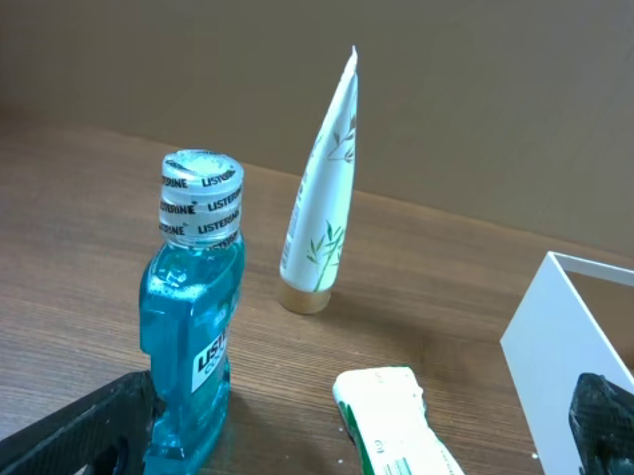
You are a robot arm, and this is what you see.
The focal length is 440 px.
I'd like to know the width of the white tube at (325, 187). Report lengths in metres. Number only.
0.038
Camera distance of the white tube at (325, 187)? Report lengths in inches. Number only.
12.4
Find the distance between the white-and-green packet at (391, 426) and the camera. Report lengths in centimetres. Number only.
25.6
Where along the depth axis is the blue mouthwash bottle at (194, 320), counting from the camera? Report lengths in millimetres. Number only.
172
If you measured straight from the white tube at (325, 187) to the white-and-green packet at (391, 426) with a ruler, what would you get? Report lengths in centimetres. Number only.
16.6
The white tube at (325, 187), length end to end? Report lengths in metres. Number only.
0.211
